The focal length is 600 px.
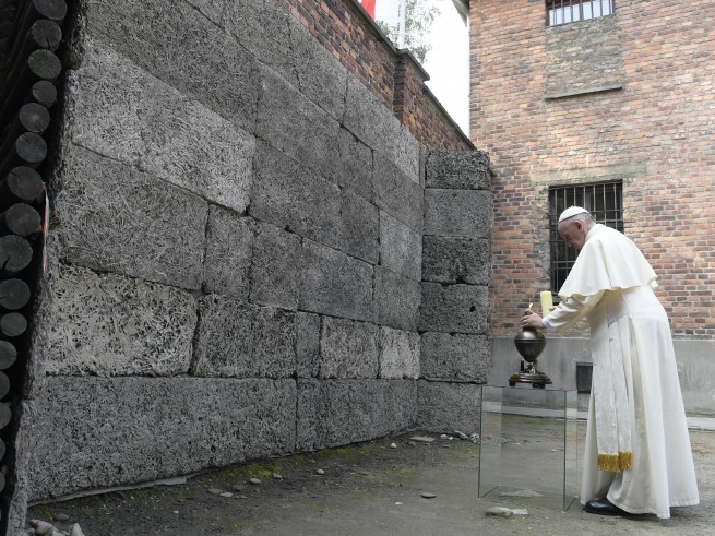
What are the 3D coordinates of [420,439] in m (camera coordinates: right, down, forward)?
(0.60, 1.63, 5.77)

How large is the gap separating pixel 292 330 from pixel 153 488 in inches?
57.3

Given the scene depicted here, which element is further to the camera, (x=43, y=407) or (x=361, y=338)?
(x=361, y=338)

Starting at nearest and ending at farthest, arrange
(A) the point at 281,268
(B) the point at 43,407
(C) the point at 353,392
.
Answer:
(B) the point at 43,407, (A) the point at 281,268, (C) the point at 353,392

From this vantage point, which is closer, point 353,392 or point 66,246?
point 66,246

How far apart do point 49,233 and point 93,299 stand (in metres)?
0.54

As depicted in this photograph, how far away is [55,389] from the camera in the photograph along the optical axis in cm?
261

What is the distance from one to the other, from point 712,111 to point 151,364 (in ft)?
34.0

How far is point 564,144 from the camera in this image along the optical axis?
11133 mm

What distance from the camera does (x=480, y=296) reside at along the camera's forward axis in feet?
21.1

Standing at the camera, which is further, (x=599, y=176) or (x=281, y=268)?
(x=599, y=176)

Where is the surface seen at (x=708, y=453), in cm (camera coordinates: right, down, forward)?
(359, 189, 624)

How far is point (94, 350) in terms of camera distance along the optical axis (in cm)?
279

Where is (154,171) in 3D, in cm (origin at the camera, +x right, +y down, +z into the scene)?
(-107, -51, 317)

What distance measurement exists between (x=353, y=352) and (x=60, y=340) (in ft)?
8.89

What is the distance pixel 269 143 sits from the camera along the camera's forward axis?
410 centimetres

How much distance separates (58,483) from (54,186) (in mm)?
1305

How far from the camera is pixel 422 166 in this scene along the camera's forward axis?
675 centimetres

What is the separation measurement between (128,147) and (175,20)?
0.86 metres

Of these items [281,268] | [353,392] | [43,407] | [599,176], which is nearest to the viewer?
[43,407]

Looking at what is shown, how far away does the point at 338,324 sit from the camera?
4.84 meters

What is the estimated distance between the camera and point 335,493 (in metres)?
3.60

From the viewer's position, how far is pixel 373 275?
18.0ft
